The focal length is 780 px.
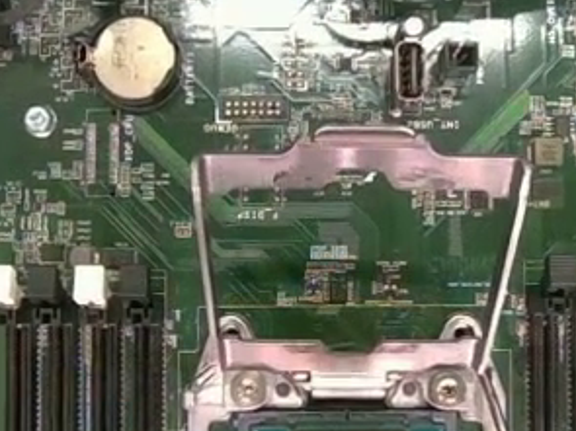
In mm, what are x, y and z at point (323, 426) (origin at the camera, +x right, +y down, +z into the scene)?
(8, 49, 178)

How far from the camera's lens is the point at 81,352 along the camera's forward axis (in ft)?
0.604

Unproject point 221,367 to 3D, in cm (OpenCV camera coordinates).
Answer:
(-1.6, 3.6, 18.2)

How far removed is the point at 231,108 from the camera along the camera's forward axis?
19.1 cm

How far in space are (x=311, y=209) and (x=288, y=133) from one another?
19 millimetres

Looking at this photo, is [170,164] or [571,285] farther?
[170,164]

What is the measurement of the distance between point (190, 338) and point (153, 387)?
0.047 feet

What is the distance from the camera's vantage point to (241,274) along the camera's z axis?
0.187m

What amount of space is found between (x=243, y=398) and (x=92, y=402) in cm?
3.6

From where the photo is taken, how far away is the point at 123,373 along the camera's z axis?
184 millimetres

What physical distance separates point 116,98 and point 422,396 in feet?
0.333

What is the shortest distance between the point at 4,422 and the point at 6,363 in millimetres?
14

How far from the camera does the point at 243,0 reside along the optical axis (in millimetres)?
193

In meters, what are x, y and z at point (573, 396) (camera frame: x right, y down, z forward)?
(0.068, 0.043, 0.180)

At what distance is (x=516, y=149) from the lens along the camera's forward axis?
7.38 inches

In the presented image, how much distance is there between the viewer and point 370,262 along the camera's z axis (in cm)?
18.7

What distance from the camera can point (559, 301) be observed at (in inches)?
6.98

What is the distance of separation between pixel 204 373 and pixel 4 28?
97 millimetres

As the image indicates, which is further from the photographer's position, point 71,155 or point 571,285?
point 71,155

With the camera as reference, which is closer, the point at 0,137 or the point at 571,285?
the point at 571,285

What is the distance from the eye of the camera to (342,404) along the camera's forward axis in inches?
7.03
